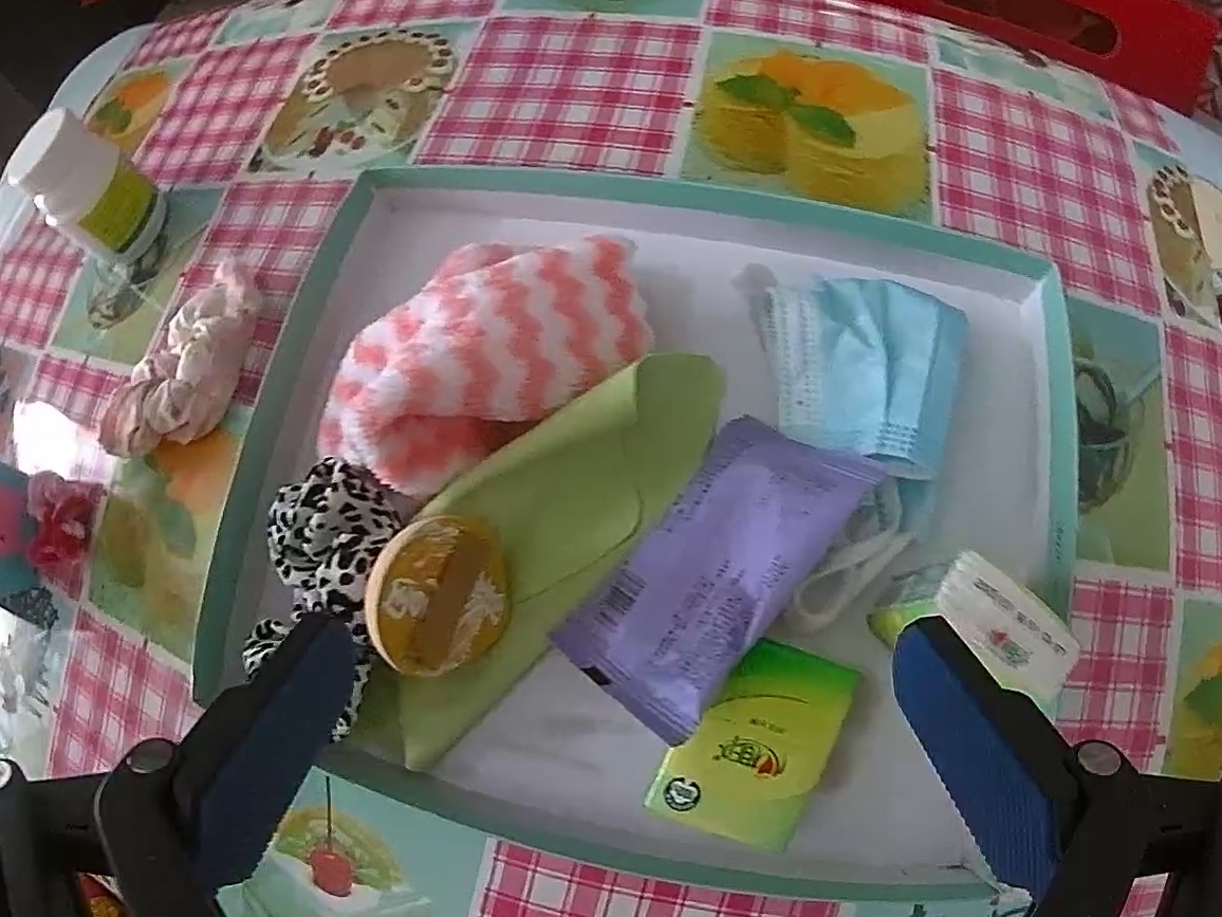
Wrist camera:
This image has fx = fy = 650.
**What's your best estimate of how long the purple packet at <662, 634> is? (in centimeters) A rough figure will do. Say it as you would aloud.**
Ten centimetres

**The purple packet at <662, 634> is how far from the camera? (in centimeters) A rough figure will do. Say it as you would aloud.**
Eighteen centimetres

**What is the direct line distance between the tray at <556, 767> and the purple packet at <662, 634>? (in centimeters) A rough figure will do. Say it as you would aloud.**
Seven centimetres

